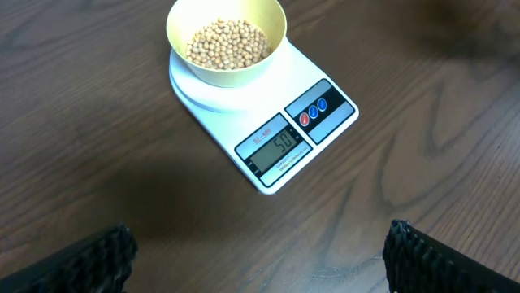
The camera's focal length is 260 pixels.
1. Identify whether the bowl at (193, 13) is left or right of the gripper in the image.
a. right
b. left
b
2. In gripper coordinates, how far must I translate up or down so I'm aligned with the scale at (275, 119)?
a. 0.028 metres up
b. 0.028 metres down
b
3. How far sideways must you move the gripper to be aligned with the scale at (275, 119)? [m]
0.014 metres to the right
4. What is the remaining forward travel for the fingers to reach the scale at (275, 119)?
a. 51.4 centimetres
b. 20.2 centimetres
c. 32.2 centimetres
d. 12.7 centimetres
b
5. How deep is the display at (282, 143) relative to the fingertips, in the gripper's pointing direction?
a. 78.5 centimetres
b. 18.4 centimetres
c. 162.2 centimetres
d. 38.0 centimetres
b
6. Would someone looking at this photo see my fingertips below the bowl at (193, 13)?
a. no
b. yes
b
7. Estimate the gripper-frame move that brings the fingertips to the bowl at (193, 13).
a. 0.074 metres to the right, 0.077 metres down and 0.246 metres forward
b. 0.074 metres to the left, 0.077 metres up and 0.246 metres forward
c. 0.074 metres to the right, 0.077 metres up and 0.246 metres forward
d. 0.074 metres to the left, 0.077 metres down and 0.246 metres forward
b
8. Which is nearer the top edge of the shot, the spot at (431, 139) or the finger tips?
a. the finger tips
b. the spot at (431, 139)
b
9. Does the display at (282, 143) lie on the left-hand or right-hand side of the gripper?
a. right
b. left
a
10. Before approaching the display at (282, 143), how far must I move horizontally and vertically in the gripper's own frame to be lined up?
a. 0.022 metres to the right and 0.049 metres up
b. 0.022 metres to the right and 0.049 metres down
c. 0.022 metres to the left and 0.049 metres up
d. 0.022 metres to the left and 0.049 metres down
b
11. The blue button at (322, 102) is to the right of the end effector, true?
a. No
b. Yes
b
